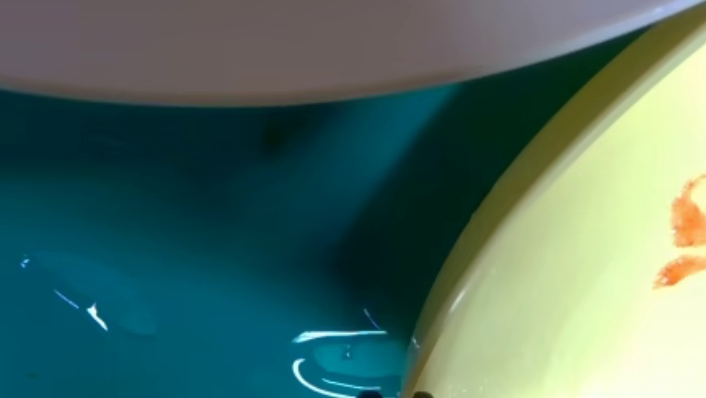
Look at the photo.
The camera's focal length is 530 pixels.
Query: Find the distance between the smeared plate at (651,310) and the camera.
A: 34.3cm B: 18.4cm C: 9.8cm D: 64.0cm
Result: C: 9.8cm
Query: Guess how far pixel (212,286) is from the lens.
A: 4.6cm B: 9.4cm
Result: B: 9.4cm
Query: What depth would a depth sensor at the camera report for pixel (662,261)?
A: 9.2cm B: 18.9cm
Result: A: 9.2cm
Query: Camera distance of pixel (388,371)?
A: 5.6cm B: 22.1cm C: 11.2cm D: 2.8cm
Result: C: 11.2cm
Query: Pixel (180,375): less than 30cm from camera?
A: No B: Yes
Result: B: Yes
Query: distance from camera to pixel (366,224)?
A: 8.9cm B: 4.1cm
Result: A: 8.9cm
